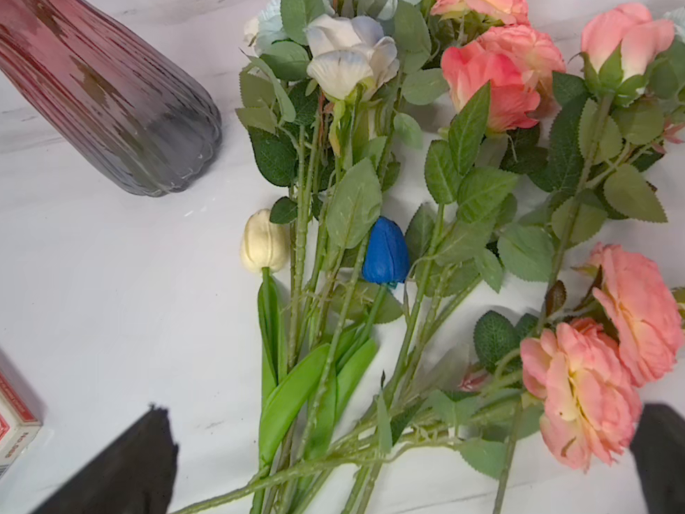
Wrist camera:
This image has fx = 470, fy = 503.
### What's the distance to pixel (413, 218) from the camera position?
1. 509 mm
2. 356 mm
2

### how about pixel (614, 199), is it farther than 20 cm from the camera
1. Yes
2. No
1

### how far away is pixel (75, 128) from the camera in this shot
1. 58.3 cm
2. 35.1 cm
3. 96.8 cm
2

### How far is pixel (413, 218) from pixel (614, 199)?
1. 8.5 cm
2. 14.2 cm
2

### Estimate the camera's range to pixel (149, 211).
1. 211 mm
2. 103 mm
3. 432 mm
3

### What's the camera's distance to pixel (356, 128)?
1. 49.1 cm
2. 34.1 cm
2

